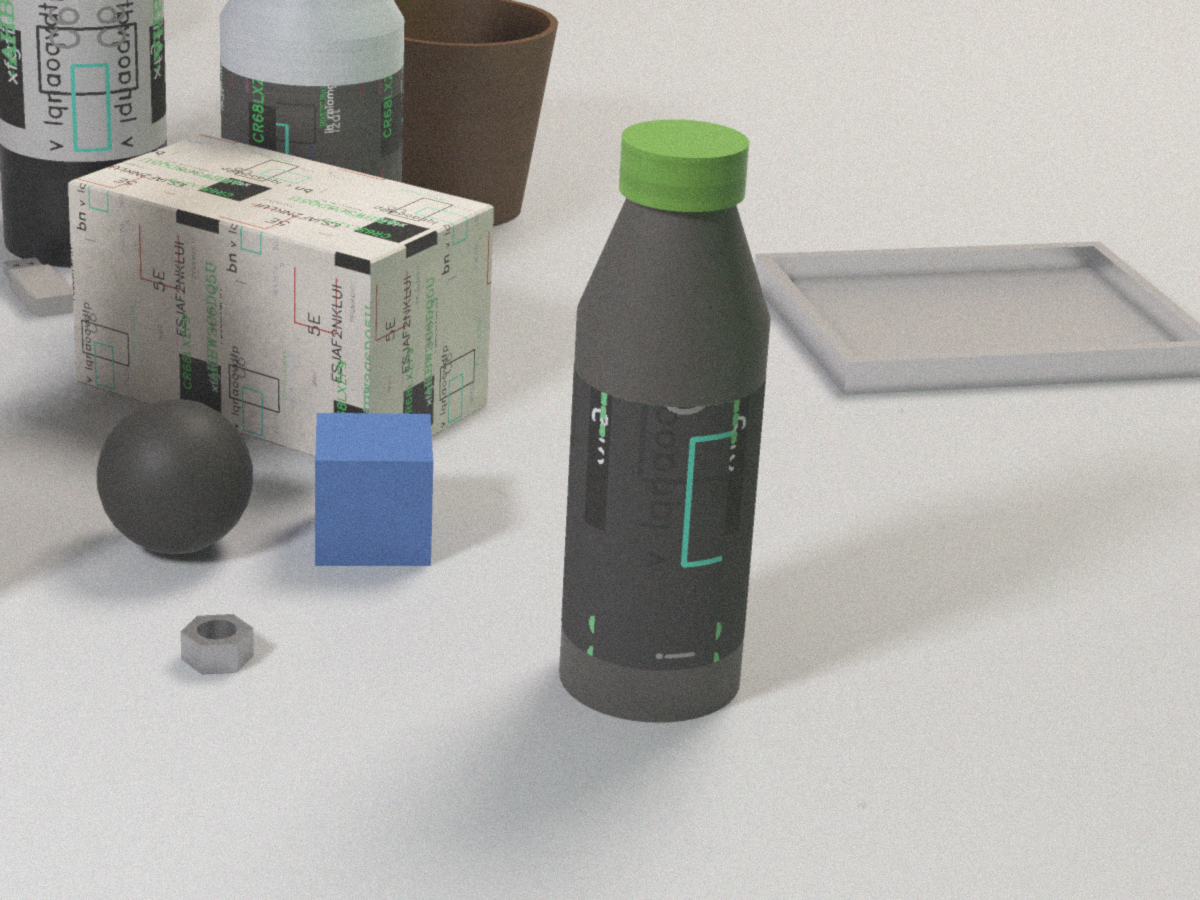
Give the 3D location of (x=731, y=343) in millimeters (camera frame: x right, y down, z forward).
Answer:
(31, -25, 576)

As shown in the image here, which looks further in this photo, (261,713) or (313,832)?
(261,713)

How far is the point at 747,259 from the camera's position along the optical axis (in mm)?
582

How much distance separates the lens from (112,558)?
2.232 ft

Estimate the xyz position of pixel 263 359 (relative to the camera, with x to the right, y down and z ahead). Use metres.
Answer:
(-0.102, -0.027, 0.744)

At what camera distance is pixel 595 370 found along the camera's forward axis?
584mm

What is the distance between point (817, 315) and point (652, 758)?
28.1 cm

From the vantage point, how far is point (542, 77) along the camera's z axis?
0.930 m

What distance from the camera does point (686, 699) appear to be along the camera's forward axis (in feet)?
2.012

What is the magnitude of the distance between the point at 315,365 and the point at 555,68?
451mm

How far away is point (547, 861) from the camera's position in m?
0.556

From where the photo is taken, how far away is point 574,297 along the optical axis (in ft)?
2.892

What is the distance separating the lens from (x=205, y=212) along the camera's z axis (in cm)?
74.1

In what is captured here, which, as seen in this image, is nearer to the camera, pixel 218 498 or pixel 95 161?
pixel 218 498

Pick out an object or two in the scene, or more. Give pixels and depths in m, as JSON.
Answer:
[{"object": "nut", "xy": [217, 643], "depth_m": 0.622}, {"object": "bottle", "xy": [665, 435], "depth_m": 0.582}]

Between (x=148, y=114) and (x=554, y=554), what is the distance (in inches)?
10.89

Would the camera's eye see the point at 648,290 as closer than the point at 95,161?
Yes

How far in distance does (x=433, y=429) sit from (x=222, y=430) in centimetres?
10.6
